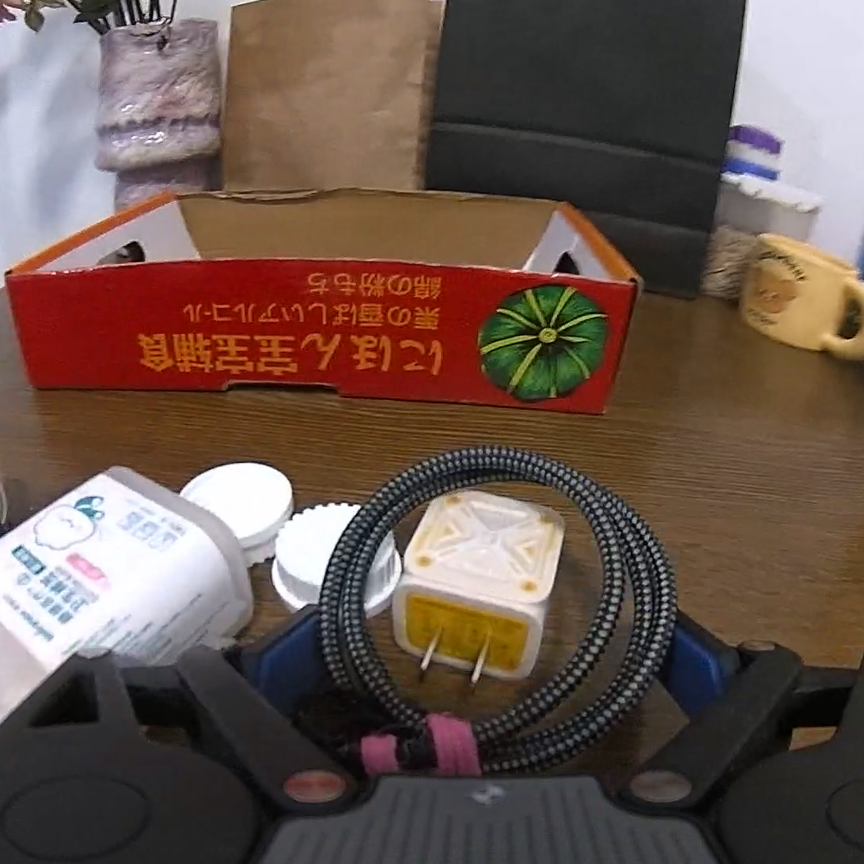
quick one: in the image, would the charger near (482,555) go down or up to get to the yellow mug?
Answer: Up
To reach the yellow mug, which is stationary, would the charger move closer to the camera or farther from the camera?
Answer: Farther
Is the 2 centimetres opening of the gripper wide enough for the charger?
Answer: No
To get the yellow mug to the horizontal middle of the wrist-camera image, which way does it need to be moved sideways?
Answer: Left
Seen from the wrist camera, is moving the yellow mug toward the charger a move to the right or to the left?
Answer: Left
